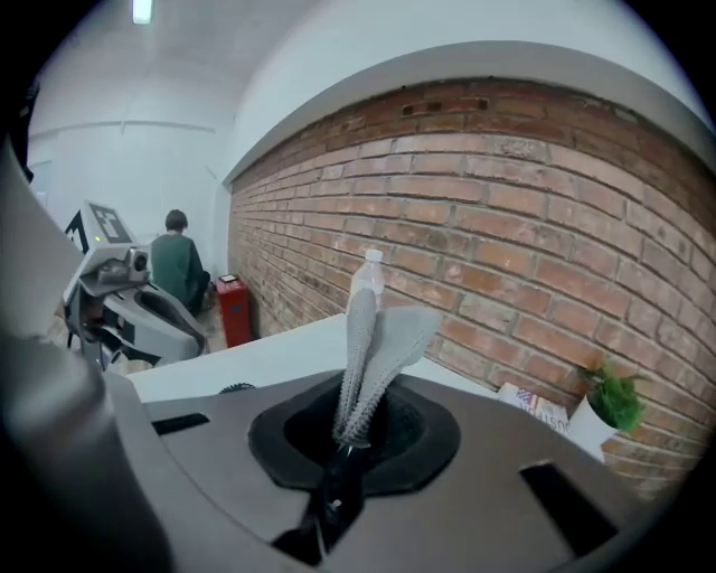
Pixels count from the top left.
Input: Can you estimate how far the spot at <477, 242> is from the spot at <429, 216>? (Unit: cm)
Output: ~12 centimetres
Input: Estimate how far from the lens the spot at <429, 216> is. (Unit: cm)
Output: It's about 35 centimetres away.
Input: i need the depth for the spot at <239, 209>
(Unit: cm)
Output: 136 centimetres from the camera.
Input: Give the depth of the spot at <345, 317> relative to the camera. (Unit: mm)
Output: 523 millimetres, roughly.
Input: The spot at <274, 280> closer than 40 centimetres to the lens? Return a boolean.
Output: False
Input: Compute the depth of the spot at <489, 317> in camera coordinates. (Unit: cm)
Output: Maybe 29 centimetres.
